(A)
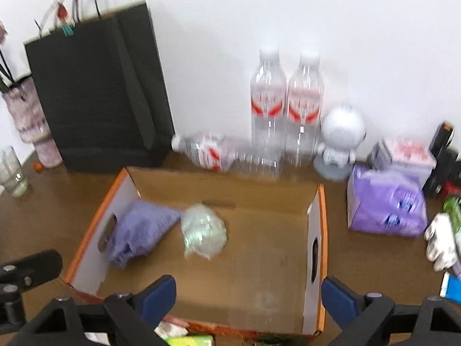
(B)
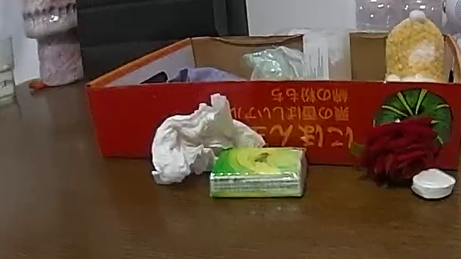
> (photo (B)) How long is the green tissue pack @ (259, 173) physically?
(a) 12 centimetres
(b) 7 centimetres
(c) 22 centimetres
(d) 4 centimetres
(b) 7 centimetres
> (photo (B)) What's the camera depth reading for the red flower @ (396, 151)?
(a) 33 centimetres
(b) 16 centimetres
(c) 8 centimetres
(a) 33 centimetres
